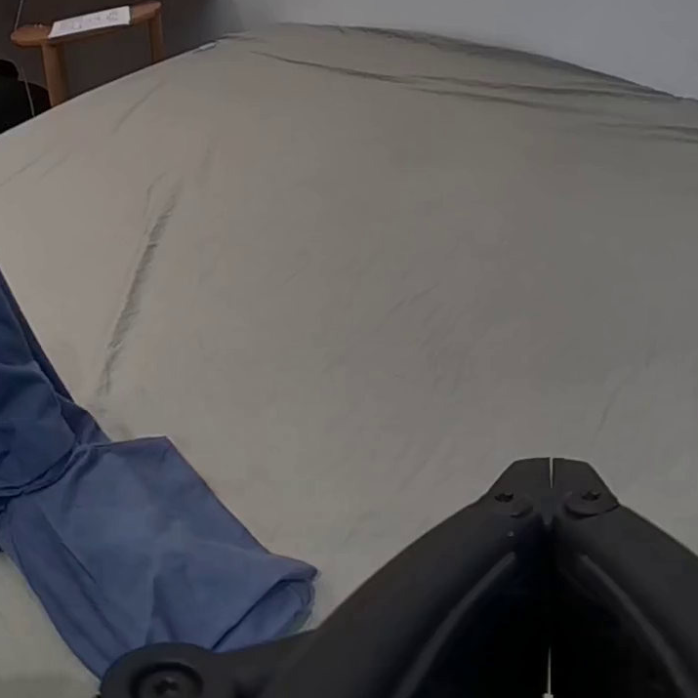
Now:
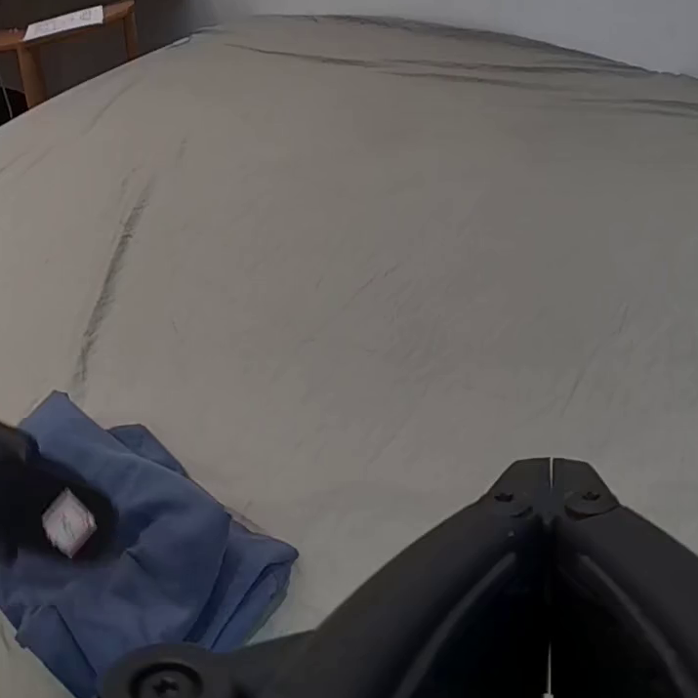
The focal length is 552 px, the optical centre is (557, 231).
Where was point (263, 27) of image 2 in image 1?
[289, 36]
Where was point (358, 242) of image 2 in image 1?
[387, 263]
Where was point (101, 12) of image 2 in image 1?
[127, 12]
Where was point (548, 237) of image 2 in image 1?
[575, 265]
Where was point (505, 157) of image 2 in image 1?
[532, 181]
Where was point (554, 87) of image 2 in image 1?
[580, 110]
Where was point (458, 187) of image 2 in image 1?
[486, 211]
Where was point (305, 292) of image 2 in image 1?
[333, 312]
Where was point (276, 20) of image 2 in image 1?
[303, 29]
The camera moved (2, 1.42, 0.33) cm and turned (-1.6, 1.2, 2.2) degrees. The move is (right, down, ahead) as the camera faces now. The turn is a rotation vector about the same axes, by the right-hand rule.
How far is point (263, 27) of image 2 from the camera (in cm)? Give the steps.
Same point in image 1: (289, 36)
Lens distortion: too large to triangulate
Depth by eye ≈ 130.0 cm
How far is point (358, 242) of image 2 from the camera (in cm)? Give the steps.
Same point in image 1: (387, 263)
Lens distortion: too large to triangulate
Depth by eye ≈ 59.6 cm
